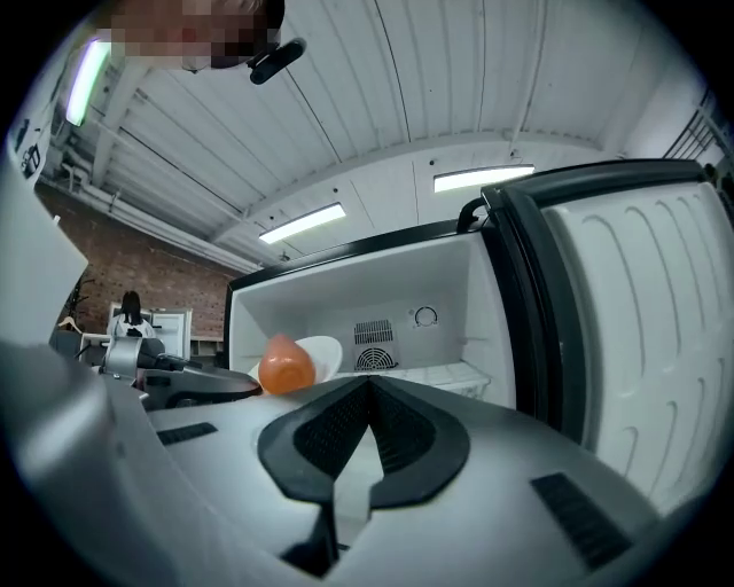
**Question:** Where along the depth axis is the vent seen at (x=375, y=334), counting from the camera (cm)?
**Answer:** 37.1 cm

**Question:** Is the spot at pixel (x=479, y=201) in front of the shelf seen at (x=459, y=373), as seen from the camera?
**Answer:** yes

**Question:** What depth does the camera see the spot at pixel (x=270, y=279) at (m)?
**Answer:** 0.231 m

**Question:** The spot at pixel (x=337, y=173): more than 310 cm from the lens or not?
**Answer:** no

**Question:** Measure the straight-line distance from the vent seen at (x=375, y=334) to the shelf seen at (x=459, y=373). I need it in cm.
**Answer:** 19.6 cm

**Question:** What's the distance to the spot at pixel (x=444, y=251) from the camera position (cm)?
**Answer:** 18.2 cm

